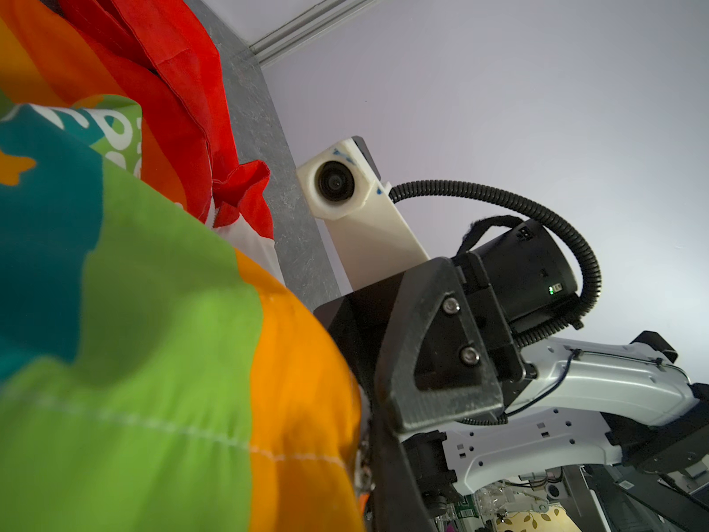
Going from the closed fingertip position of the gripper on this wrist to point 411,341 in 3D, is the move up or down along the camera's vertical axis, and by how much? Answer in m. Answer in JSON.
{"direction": "up", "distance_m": 0.027}

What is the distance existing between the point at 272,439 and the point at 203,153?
0.868 ft

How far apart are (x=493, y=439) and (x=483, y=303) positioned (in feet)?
1.076

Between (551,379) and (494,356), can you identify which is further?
(551,379)

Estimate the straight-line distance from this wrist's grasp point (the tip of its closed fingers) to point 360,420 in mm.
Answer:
15

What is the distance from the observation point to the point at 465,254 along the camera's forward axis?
0.143 meters

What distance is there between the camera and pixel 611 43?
22.43 inches

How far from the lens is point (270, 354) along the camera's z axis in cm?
7.2

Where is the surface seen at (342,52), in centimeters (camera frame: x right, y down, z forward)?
(-2.6, -43.1, 63.6)

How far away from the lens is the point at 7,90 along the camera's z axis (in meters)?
0.158

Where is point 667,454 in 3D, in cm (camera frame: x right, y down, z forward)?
(32.3, 18.1, 31.4)

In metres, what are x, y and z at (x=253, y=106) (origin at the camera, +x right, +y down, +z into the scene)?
(-0.180, -0.266, 0.525)

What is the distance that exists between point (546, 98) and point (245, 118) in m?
0.584

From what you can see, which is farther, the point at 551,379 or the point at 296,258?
the point at 296,258

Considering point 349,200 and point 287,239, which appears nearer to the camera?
point 349,200

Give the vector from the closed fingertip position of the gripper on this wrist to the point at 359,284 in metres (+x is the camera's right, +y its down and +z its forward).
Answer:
(0.005, -0.041, 0.053)

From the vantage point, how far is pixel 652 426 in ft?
1.040

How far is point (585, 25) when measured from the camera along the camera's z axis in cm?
57.0

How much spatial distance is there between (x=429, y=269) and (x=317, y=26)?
2.296ft

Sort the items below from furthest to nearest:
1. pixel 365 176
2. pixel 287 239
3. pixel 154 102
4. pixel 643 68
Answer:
pixel 643 68, pixel 287 239, pixel 154 102, pixel 365 176

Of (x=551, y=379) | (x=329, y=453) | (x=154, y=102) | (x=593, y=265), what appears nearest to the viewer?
(x=329, y=453)

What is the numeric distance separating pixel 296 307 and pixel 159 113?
239 millimetres

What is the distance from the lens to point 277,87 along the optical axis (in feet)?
2.177

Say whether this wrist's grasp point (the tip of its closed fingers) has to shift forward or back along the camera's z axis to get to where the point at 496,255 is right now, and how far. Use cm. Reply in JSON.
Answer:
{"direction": "forward", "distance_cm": 8.0}

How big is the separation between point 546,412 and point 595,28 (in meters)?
0.666

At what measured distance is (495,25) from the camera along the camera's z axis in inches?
23.26

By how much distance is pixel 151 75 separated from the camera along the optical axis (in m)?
0.226
